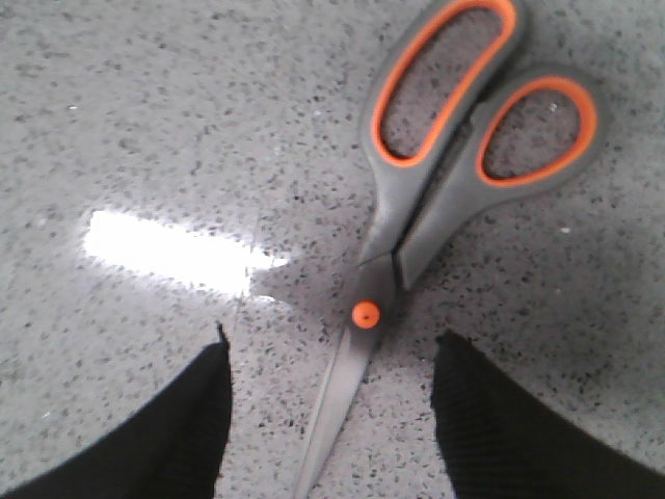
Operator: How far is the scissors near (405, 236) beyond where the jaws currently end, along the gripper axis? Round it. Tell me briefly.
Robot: The gripper's remaining advance to be level with the scissors near (405, 236) is 3 inches.
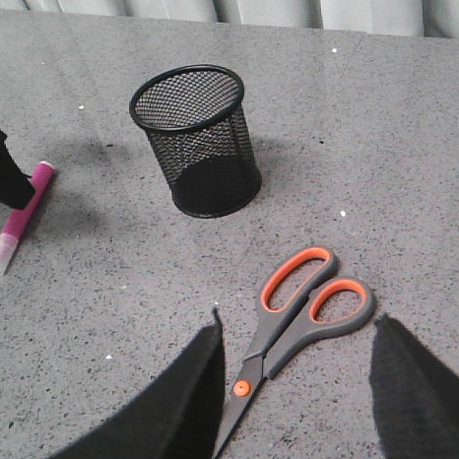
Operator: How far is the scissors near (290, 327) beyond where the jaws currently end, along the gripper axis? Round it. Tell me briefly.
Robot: The gripper's remaining advance to be level with the scissors near (290, 327) is 7 inches.
